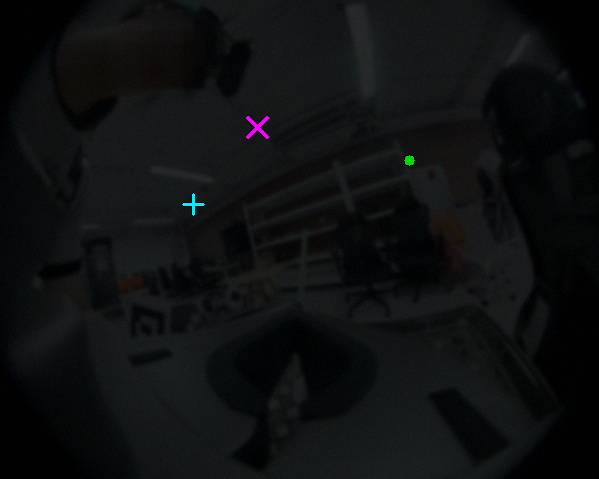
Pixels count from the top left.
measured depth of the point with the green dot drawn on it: 1.83m
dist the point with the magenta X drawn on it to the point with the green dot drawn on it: 2.45m
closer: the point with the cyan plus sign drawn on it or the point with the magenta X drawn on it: The point with the magenta X drawn on it
